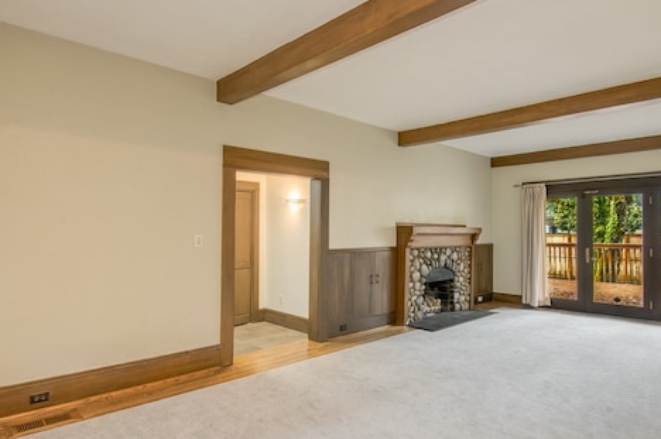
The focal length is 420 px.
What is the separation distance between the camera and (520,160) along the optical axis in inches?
304

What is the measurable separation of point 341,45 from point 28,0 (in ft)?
6.74

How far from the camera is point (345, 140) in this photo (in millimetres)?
5489

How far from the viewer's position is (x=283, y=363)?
434 centimetres

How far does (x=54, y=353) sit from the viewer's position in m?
3.39

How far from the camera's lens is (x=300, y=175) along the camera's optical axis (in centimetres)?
497

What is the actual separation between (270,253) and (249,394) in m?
3.03

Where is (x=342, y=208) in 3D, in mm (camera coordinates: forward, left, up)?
(5475, -174, 147)

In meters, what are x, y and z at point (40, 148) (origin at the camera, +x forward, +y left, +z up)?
(3.35, 2.20, 0.54)

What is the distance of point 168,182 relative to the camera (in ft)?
13.0

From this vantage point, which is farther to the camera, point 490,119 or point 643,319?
point 643,319

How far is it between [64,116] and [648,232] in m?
7.60

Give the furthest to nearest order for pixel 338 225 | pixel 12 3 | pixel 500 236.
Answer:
pixel 500 236, pixel 338 225, pixel 12 3

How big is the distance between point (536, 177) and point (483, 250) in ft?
5.54

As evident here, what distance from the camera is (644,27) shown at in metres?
2.86

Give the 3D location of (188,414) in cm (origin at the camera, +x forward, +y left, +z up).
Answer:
(317, 104, -144)

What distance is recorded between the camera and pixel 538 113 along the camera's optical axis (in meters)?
4.64

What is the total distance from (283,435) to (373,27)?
2.72 metres

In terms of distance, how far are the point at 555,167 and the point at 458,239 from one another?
230 centimetres

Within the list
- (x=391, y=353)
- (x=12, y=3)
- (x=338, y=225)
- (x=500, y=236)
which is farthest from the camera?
(x=500, y=236)

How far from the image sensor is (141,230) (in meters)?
3.81

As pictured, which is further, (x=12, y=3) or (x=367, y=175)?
(x=367, y=175)

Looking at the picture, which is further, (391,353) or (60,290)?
(391,353)
